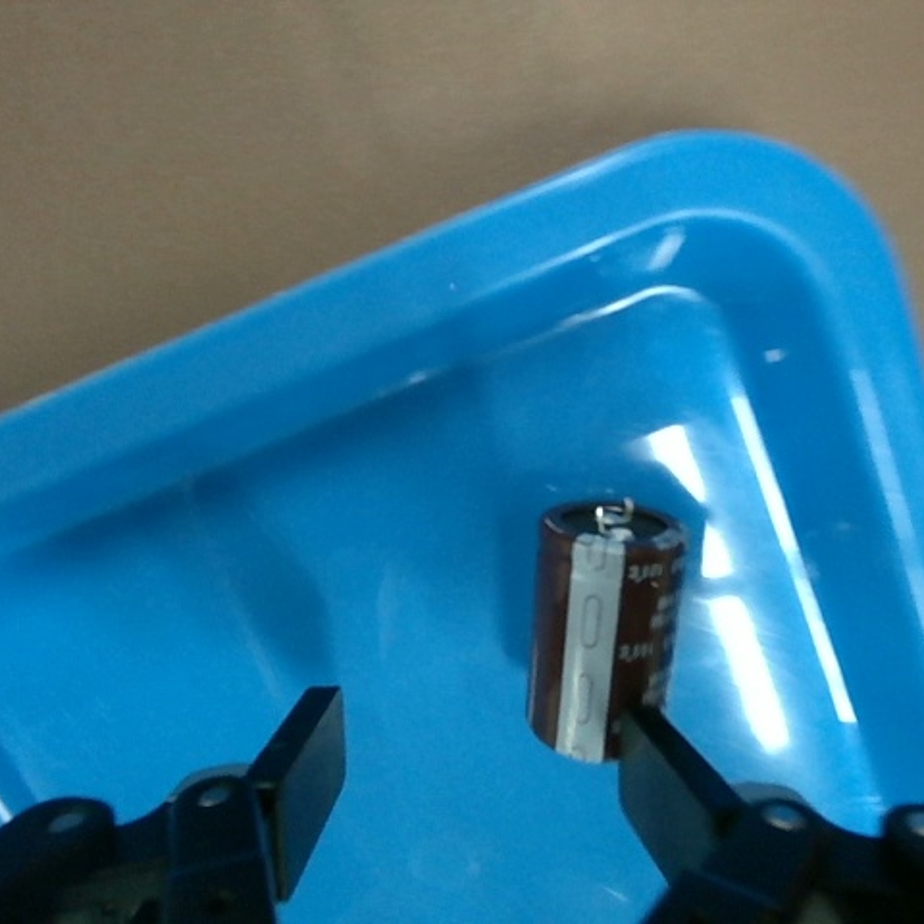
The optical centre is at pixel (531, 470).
Report x, y, z in cm for the dark brown cylindrical capacitor, relative to the camera, with axes x right, y up, z backward.
1.4, -1.6, -13.7
